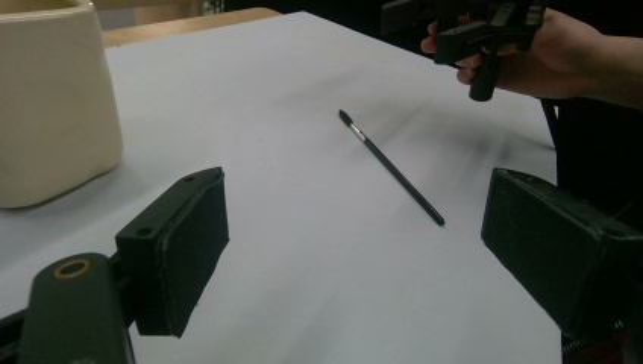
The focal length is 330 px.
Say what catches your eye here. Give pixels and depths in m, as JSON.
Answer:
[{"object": "brush", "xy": [392, 166], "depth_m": 0.305}]

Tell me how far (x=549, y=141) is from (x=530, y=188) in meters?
0.43

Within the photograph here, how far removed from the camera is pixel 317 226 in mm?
236

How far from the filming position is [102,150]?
8.47 inches

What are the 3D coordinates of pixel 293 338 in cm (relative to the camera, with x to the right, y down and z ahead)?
(-1.5, 8.2, 17.2)

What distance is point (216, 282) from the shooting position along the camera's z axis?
0.19m

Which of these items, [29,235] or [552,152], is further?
[552,152]

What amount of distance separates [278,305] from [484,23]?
0.803 feet

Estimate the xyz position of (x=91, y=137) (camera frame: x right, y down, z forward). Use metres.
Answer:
(-0.143, -0.028, 0.204)

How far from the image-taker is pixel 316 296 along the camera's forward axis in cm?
19.3

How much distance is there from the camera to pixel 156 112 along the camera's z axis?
0.30m

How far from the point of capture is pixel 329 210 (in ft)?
0.82

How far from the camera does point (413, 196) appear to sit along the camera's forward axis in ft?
0.92

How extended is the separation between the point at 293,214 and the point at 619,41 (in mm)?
331

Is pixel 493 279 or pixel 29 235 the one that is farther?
pixel 493 279

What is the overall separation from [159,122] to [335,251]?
0.20 metres

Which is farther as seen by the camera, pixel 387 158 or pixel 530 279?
pixel 387 158

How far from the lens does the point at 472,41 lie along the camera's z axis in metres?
0.24
